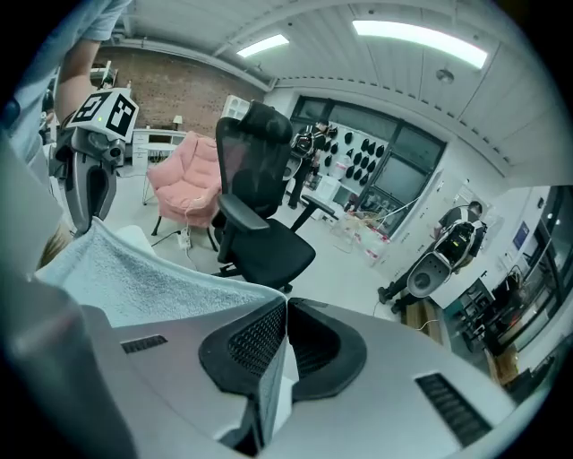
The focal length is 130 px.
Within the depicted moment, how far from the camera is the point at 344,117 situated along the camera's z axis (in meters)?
2.366

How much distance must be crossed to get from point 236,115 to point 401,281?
4.803m

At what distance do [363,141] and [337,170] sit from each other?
102.0 cm

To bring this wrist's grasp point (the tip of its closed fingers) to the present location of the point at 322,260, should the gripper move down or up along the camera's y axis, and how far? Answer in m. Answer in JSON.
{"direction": "down", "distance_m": 0.306}

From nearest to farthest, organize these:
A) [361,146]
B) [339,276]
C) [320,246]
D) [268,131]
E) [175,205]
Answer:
[268,131] → [175,205] → [339,276] → [320,246] → [361,146]

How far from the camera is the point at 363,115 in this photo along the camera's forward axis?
2.106 m

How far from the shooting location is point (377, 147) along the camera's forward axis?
6.993 feet

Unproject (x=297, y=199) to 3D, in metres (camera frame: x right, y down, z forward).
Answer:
(0.214, -0.662, 2.718)

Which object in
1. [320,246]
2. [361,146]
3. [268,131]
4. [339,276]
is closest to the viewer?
[268,131]

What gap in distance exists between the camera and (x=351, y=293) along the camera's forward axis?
1332 mm

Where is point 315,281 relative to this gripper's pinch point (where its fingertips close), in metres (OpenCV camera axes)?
(0.294, 0.454, 1.202)

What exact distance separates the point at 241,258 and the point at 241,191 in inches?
14.14

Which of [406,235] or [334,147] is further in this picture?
[334,147]

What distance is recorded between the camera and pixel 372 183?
233.1cm

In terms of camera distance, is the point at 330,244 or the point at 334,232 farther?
the point at 334,232

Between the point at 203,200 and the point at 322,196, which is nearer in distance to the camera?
the point at 203,200

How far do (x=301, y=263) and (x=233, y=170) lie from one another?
61.1cm

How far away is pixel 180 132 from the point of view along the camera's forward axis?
212.7 cm

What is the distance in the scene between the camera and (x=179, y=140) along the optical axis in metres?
2.181

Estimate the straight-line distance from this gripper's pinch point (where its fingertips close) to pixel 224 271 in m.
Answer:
0.693

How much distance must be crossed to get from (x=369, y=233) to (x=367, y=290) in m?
0.946

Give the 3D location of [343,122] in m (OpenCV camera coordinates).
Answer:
(1.248, -2.435, 2.402)

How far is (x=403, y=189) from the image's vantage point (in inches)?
78.74

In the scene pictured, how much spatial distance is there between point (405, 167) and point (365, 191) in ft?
2.972

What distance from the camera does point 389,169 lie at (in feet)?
6.896

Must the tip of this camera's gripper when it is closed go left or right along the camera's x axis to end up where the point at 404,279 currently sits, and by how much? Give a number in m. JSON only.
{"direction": "right", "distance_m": 1.319}

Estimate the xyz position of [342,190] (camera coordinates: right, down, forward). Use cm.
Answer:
(119.1, -89.1, 273.4)
